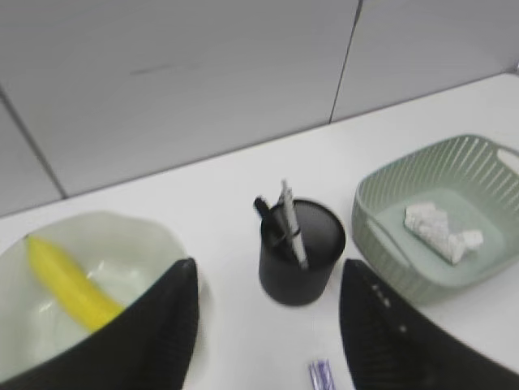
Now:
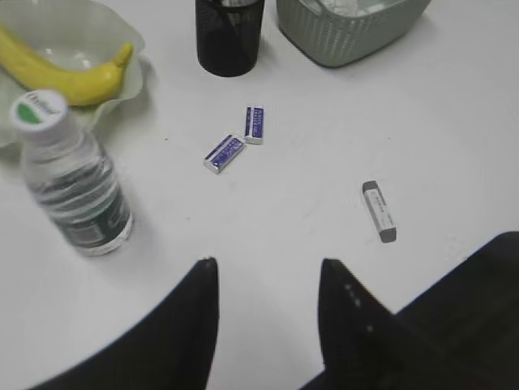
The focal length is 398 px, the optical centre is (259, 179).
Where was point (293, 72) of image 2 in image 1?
hidden
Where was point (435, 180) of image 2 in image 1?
out of view
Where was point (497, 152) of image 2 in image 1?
out of view
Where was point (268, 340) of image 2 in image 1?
out of view
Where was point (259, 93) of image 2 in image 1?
[327, 338]
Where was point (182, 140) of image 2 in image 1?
out of view
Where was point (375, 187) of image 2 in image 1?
out of view
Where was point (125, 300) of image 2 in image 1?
out of view
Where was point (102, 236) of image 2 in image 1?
out of view
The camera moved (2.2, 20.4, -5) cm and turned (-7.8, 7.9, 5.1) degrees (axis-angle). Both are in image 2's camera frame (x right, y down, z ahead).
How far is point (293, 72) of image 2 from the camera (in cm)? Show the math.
Same point in image 1: hidden, so can't triangulate
Depth by eye ≈ 51.0 cm
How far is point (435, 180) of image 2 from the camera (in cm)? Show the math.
Same point in image 1: out of view, so can't triangulate
Depth by eye ≈ 44.5 cm
